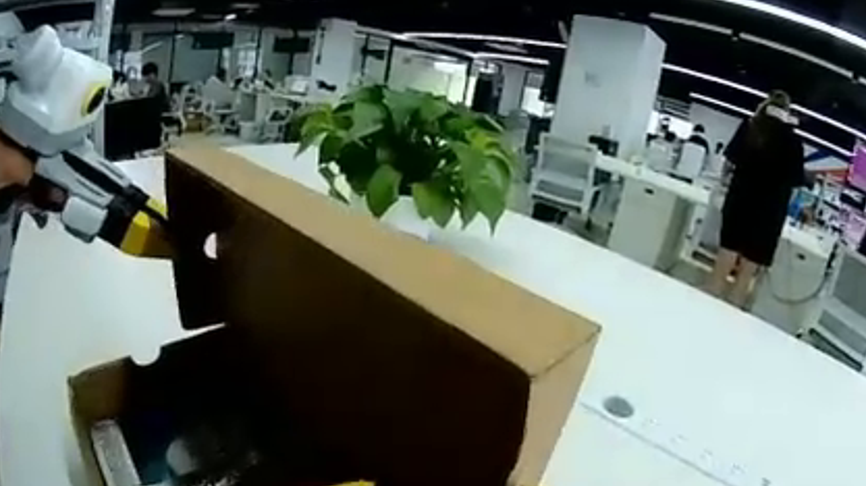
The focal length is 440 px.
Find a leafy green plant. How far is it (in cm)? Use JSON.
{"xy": [399, 142], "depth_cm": 61.5}
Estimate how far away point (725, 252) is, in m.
2.307
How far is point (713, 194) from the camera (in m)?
2.510
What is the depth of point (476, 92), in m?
5.572
